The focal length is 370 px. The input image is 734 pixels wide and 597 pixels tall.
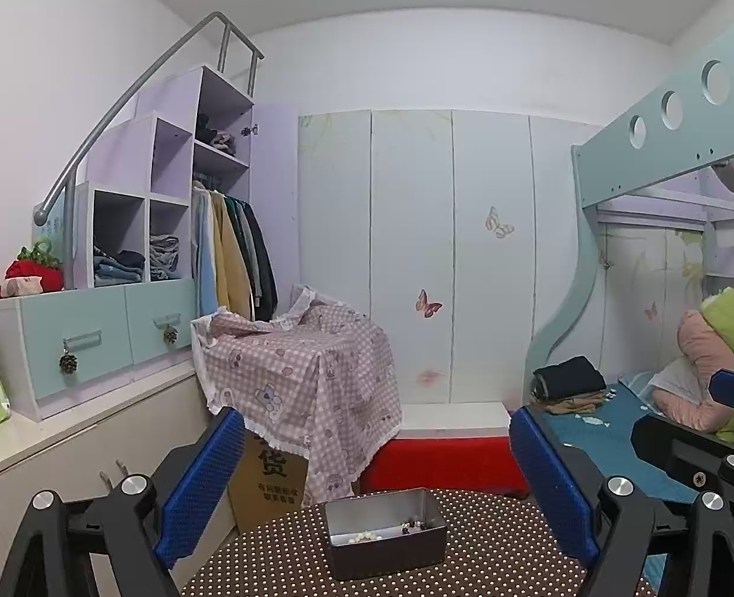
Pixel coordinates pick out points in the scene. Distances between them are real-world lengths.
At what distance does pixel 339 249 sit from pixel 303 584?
1561 millimetres

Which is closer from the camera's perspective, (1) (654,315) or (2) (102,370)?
(2) (102,370)

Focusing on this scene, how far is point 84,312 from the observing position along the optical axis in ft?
2.506

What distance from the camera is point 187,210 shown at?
49.98 inches

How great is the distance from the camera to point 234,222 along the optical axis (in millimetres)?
1491

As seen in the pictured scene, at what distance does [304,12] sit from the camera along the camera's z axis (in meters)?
1.738

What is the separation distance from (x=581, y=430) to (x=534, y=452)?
57.30 inches

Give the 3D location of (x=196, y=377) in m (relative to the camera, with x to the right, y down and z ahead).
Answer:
(-0.577, 0.260, 1.123)

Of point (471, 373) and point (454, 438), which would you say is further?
point (471, 373)

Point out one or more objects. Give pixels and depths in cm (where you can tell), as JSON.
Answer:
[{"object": "cardboard box", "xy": [268, 485], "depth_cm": 115.4}, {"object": "red stool", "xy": [441, 463], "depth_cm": 143.2}, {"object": "dark metal box", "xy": [386, 531]}]

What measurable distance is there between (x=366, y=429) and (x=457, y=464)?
0.442 meters

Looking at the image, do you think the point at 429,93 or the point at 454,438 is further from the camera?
the point at 429,93

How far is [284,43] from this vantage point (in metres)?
1.767

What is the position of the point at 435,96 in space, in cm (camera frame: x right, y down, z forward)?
(34.1, -104.1, 166.6)

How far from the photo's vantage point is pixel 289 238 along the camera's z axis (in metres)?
1.754

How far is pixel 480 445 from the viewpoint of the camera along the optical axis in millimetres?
1399

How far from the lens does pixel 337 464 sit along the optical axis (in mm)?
1014

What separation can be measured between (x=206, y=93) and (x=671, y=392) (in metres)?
2.508
